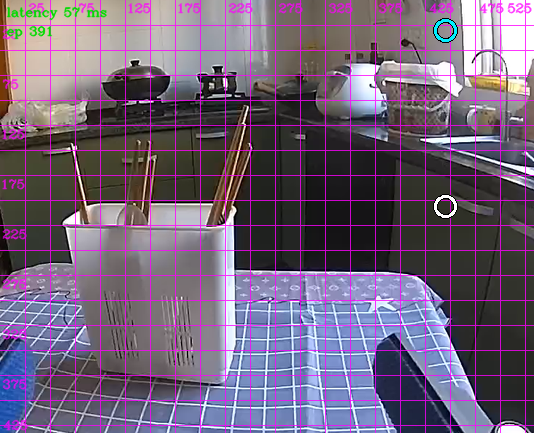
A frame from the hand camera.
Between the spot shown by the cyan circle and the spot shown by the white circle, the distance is 1.00m.
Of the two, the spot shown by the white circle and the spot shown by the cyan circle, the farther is the spot shown by the cyan circle.
